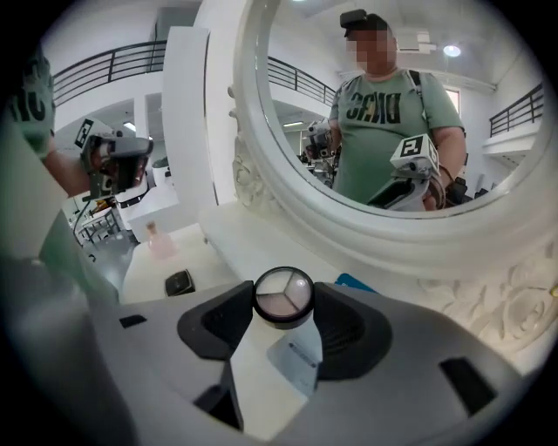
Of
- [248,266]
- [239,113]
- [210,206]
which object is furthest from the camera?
[210,206]

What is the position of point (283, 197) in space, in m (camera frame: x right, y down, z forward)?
(0.003, -0.038, 0.209)

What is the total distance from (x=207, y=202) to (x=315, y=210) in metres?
0.88

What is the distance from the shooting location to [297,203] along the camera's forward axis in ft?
0.62

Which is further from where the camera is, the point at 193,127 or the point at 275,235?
the point at 193,127

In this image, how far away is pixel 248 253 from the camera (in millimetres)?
228

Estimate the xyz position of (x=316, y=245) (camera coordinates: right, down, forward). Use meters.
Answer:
(0.057, 0.041, 0.213)

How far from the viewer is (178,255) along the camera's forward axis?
13.04 inches

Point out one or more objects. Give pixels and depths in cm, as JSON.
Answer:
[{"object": "round compact", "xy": [283, 296], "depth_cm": 9.4}]

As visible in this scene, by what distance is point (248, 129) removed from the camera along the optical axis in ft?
0.73

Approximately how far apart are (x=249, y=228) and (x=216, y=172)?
659 mm

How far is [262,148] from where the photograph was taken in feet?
0.69

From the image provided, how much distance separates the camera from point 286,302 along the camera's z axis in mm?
91

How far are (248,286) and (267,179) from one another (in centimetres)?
18.5

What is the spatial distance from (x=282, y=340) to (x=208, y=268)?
24.1 cm

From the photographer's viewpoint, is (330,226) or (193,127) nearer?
(330,226)

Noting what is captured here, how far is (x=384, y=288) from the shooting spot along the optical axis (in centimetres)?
13.5

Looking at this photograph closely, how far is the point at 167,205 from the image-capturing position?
69.2 centimetres
